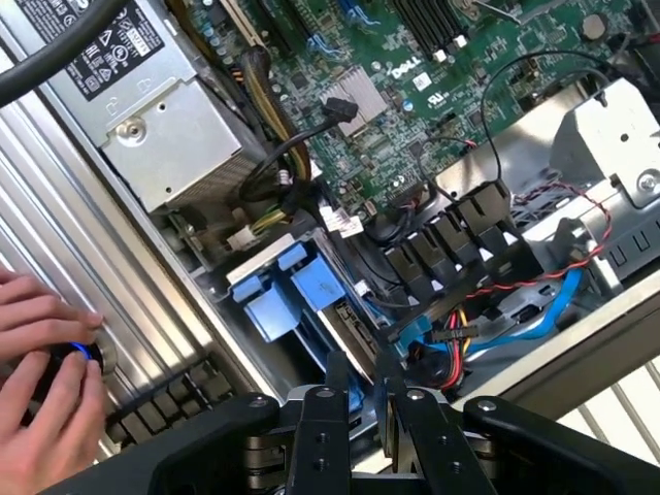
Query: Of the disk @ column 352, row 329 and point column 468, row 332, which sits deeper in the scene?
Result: the disk @ column 352, row 329
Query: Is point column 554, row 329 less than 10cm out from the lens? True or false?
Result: false
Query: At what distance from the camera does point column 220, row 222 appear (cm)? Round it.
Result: 29cm
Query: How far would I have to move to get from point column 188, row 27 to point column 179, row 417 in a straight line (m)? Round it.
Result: 0.34m
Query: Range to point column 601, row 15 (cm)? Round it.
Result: 35cm
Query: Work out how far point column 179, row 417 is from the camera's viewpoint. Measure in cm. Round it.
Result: 37cm
